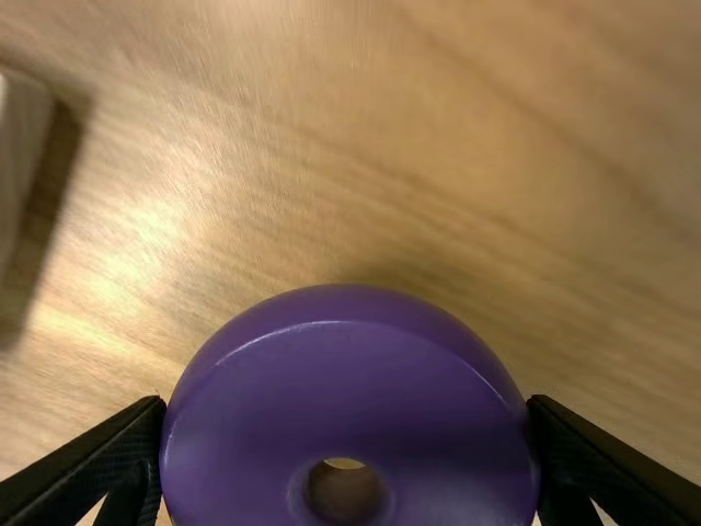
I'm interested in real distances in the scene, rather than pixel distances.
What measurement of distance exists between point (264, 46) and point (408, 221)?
0.194ft

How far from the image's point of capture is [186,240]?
0.120m

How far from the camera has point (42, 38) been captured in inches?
4.40

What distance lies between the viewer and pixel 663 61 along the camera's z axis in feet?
0.344

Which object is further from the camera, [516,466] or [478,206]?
[478,206]

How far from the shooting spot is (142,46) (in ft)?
0.364

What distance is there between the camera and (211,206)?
0.386ft

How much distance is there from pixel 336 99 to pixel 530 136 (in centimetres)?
5.1

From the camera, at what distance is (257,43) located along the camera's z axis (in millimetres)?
109

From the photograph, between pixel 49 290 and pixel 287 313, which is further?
pixel 49 290

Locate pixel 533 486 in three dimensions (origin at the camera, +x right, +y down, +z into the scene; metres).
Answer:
(0.036, 0.042, 0.080)

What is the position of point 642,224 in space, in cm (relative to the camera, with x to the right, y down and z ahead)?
(8.0, -1.1, 11.2)

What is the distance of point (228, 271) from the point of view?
12.1 centimetres

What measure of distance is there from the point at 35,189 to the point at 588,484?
0.487 feet

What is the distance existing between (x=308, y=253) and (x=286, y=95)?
0.042 m

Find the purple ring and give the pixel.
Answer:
[351,384]

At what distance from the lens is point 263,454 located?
8.0 cm
